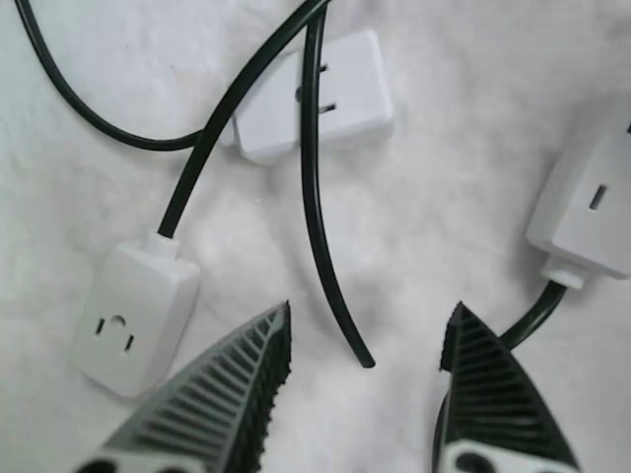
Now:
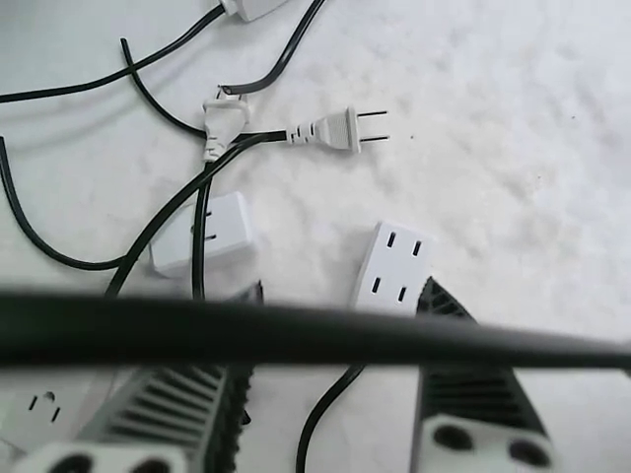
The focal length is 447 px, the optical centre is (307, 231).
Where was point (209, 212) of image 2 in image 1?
[324, 65]
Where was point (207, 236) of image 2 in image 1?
[322, 108]
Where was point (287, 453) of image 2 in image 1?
[422, 400]
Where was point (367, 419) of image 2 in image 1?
[539, 371]
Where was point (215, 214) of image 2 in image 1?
[333, 69]
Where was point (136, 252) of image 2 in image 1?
[216, 129]
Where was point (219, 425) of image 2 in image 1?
on the gripper
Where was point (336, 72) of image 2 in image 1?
out of view
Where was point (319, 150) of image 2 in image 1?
out of view
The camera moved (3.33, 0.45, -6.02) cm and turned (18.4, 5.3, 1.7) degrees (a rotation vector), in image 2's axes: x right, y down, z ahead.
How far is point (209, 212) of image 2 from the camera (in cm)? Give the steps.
In image 1: (324, 65)
Lens distortion: small
With the camera's turn undone = (324, 65) rotated by (-18.4, -5.3, -1.7) degrees = (280, 216)
Disparity in x = 280 − 209 = 71 px
Pixels from centre = 280 − 307 = -27 px
Depth = (focal length × move right − pixels from centre × move ahead) ÷ disparity = (447 × 3.33 − (-27) × (-6.02)) ÷ 71 = (1488.51 − 162.54) ÷ 71 = 1325.97 ÷ 71 = 18.7 cm
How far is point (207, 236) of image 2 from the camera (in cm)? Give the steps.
In image 1: (322, 108)
Lens distortion: small
With the camera's turn undone = (322, 108) rotated by (-18.4, -5.3, -1.7) degrees = (279, 255)
Disparity in x = 279 − 207 = 72 px
Pixels from centre = 279 − 307 = -28 px
Depth = (focal length × move right − pixels from centre × move ahead) ÷ disparity = (447 × 3.33 − (-28) × (-6.02)) ÷ 72 = (1488.51 − 168.56) ÷ 72 = 1319.95 ÷ 72 = 18.3 cm
